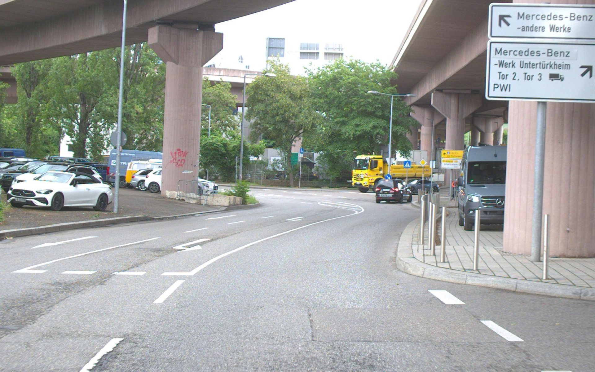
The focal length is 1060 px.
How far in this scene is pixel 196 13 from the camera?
2136 inches

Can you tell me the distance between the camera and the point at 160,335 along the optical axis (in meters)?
10.3

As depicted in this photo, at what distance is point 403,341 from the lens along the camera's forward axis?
10120mm

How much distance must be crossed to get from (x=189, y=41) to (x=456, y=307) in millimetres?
45841

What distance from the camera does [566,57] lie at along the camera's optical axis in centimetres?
1774

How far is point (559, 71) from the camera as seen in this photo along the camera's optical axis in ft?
58.3

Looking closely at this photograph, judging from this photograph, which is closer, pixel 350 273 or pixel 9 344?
pixel 9 344

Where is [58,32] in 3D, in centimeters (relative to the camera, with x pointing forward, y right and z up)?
(7091, -1584, 995)

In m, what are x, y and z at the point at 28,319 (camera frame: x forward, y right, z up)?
(11.50, -2.89, -1.47)

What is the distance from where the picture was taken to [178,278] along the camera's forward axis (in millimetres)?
16743

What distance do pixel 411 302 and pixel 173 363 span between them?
5.29 metres

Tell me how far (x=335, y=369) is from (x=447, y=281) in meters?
7.48

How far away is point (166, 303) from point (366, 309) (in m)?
2.46

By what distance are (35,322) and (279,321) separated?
8.53ft

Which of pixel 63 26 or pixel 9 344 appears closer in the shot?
pixel 9 344

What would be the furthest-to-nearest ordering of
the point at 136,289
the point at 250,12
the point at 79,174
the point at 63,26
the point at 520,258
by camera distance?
the point at 63,26, the point at 250,12, the point at 79,174, the point at 520,258, the point at 136,289

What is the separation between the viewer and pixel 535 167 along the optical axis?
19.4 metres

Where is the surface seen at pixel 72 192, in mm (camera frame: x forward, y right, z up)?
(37689, -7933, -348)

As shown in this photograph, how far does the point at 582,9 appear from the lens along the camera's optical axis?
58.1ft

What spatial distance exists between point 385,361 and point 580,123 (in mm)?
11080

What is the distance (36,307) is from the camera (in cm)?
1260

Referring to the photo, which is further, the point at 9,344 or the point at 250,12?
the point at 250,12

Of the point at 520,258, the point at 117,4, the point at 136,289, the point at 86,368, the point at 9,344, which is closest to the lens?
the point at 86,368
